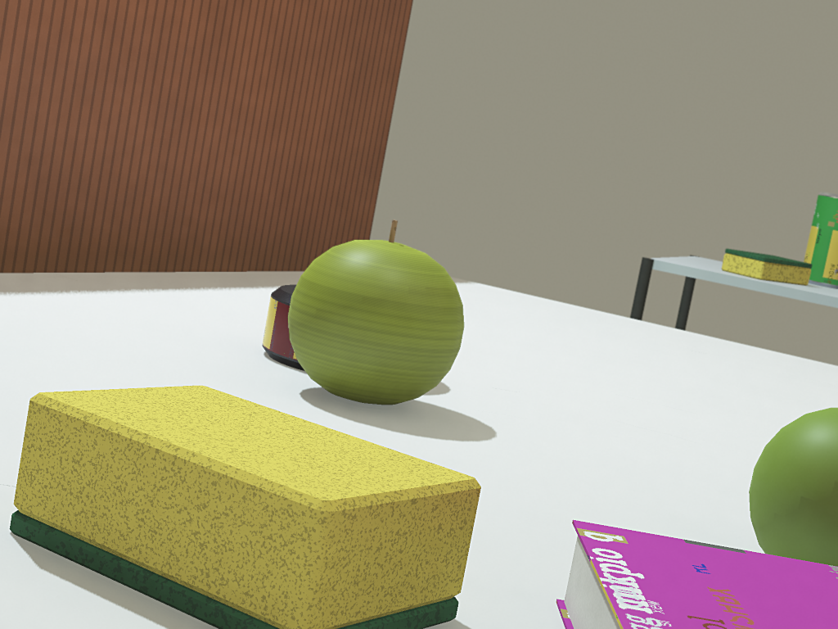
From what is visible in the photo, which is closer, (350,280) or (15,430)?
(15,430)

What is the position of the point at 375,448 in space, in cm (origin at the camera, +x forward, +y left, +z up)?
(41.2, 1.2, -3.7)

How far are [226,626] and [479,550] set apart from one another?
133 millimetres

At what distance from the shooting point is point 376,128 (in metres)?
1.404

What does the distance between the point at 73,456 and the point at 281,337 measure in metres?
0.358

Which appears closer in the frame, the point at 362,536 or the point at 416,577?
the point at 362,536

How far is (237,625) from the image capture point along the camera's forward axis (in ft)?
1.177

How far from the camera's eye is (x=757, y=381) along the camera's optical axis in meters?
1.042

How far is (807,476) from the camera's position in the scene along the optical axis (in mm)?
478

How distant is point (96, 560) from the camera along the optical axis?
1.268 ft

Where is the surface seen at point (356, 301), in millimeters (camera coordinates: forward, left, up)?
(652, 27, 5)

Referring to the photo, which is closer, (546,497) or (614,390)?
(546,497)

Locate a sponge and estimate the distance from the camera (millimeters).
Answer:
(243, 510), 358 millimeters

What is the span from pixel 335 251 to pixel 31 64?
15.12 inches

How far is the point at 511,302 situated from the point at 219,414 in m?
0.855

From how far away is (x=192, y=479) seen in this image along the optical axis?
36.7cm

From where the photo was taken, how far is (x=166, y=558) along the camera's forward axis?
1.221 feet

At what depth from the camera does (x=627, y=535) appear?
1.403ft
